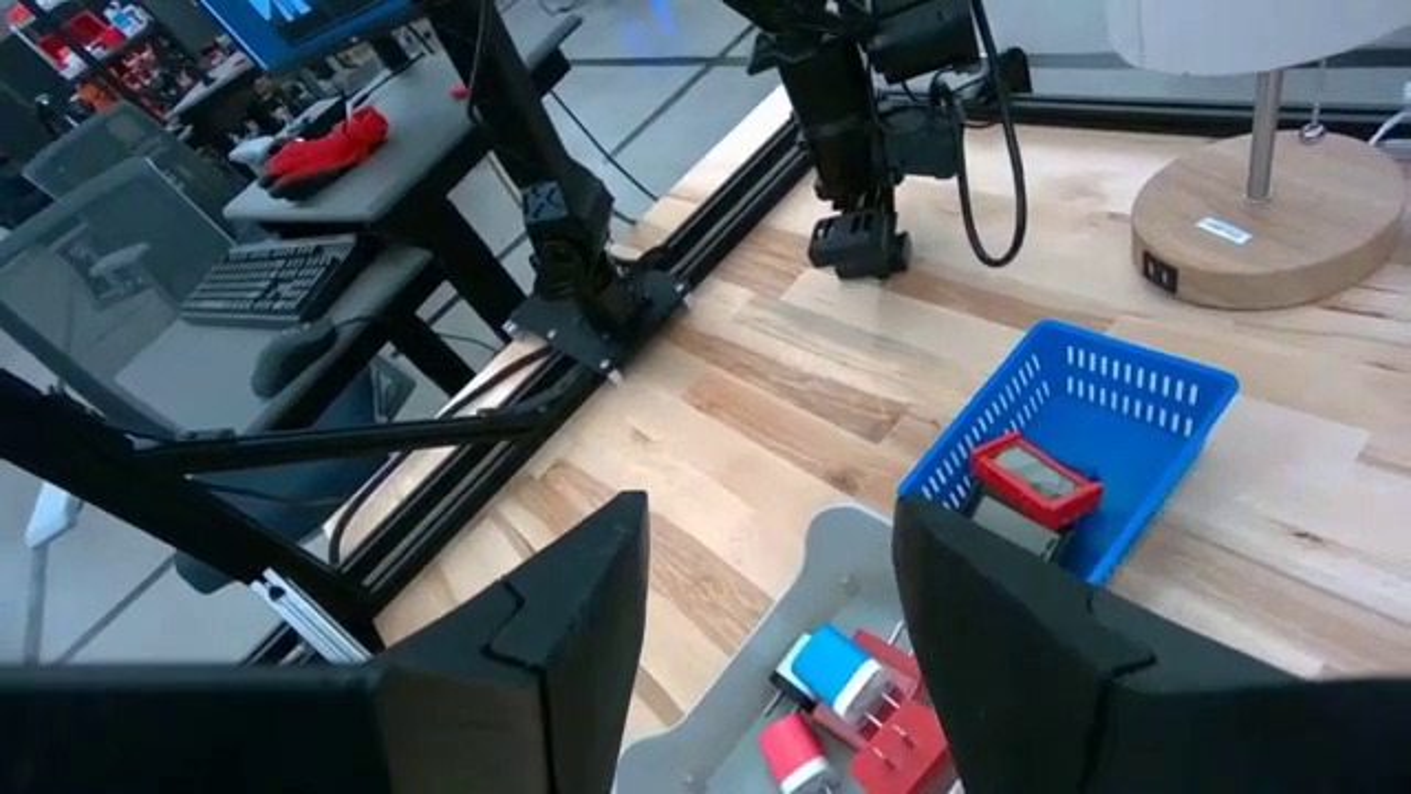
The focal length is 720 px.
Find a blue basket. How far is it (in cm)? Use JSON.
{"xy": [1147, 409], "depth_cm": 42.1}
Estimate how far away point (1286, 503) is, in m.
0.372
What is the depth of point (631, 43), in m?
3.983
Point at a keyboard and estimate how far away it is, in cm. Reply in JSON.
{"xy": [245, 279], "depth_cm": 113.6}
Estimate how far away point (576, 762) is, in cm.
6.9
